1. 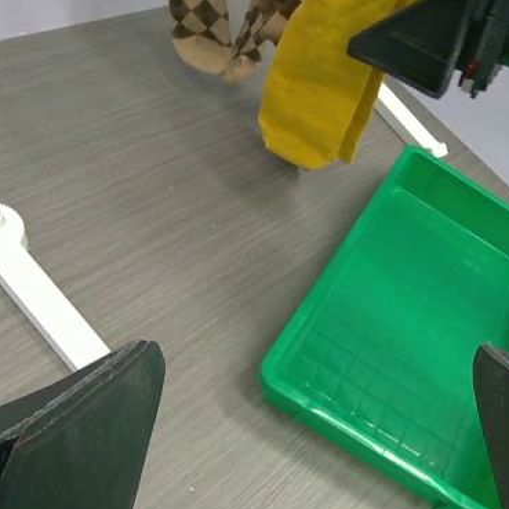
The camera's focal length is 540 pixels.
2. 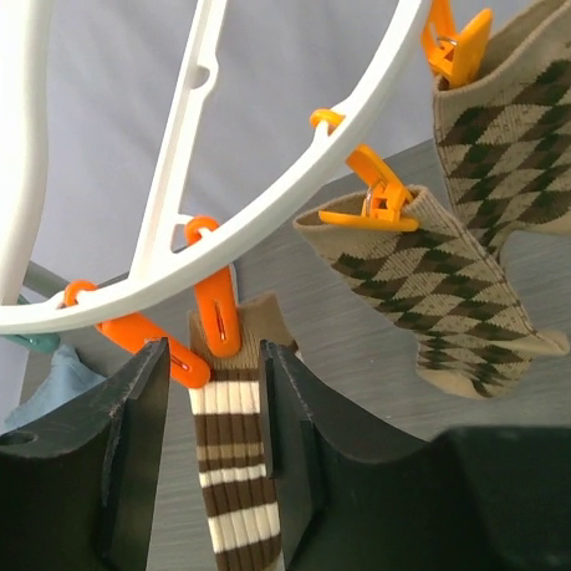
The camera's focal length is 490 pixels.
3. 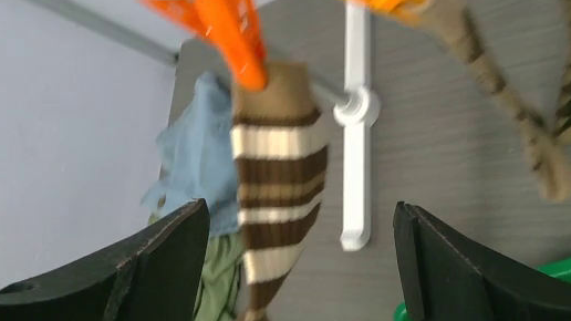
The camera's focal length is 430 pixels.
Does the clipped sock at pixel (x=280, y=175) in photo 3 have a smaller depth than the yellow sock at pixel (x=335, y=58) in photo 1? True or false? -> True
